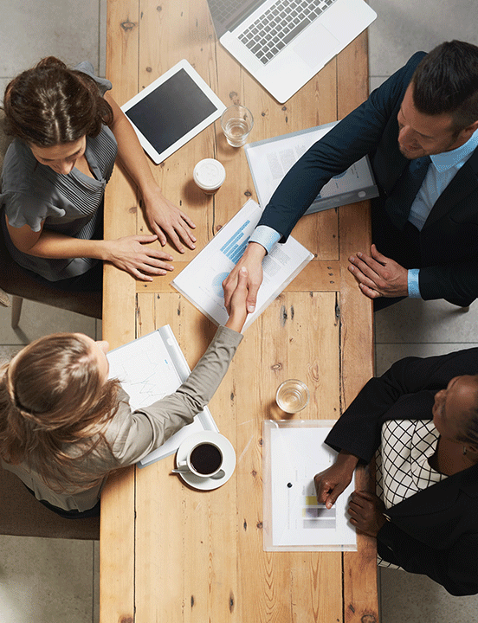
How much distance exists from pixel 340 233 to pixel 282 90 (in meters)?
0.49

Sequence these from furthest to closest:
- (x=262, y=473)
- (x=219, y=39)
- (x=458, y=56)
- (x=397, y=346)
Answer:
(x=397, y=346) > (x=219, y=39) > (x=262, y=473) > (x=458, y=56)

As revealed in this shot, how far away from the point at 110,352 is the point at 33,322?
3.64ft

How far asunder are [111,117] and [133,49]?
0.98 ft

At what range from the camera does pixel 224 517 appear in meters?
1.33

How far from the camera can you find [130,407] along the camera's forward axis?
1.29m

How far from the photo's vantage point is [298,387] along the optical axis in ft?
4.60

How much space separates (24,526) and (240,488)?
733 millimetres

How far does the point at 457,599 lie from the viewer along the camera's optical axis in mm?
2137

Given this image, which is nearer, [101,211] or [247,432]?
[247,432]

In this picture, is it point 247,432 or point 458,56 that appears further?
point 247,432

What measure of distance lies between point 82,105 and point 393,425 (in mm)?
1149

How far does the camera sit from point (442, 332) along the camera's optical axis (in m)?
2.33

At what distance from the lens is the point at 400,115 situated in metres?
1.32

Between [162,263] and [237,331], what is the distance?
31 cm

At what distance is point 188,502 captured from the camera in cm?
134

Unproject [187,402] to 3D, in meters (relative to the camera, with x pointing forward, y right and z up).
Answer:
(1.31, -0.13, -0.24)

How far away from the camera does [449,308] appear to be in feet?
7.63

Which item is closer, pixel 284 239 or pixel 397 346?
pixel 284 239

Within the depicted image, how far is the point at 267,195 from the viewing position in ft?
5.03

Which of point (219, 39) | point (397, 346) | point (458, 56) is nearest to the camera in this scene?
point (458, 56)

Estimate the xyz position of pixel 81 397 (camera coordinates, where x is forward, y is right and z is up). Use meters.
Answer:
(1.10, -0.34, -0.19)

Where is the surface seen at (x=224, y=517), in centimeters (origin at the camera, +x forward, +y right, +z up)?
(133, -4, -54)
